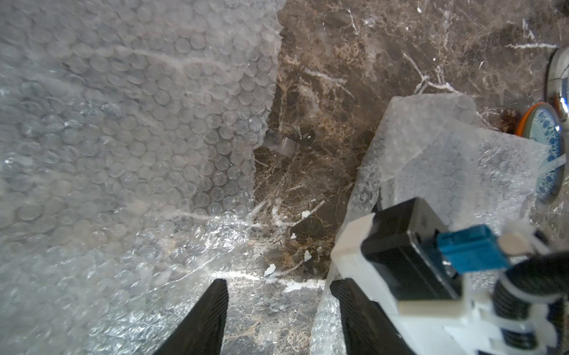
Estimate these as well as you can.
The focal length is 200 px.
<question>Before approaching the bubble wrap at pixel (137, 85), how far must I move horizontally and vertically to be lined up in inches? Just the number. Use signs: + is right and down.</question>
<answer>[-3.9, -3.1]</answer>
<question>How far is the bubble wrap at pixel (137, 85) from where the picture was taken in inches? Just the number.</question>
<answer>5.4</answer>
